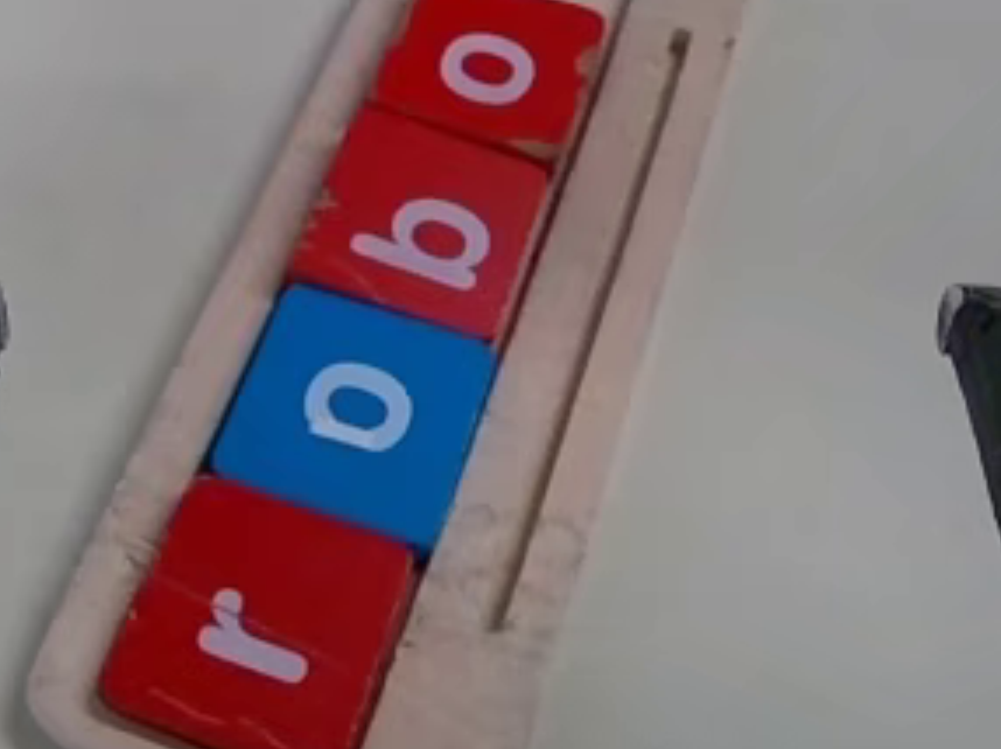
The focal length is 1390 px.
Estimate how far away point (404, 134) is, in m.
0.209
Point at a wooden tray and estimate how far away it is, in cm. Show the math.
Position in the image: (645, 211)
Endpoints: (210, 286), (622, 423)
Size in pixels = √((622 − 210)² + (423 − 286)²) = 434 px
True size ≈ 6.1 cm
Distance from the camera = focal length × true size ÷ size in pixels = 1390 × 6.1 ÷ 434 = 19.5 cm
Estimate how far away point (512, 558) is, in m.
0.180
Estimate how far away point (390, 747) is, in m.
0.166
